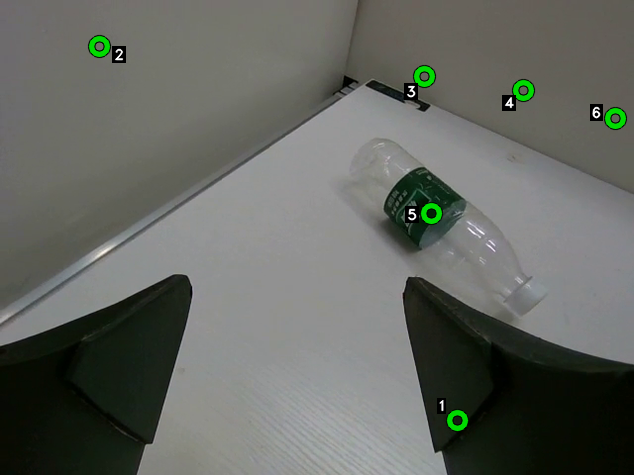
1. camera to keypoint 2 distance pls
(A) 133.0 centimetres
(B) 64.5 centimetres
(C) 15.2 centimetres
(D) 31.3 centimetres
(D)
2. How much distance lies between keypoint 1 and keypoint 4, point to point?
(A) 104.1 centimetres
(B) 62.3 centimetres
(B)
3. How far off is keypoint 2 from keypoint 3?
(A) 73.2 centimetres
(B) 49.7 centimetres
(B)
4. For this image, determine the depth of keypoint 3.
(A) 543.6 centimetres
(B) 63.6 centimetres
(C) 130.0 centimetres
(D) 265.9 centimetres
(B)
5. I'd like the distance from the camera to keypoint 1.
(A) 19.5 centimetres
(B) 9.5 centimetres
(B)
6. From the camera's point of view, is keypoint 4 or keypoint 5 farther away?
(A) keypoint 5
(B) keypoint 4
(B)
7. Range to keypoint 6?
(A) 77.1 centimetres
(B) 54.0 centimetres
(B)
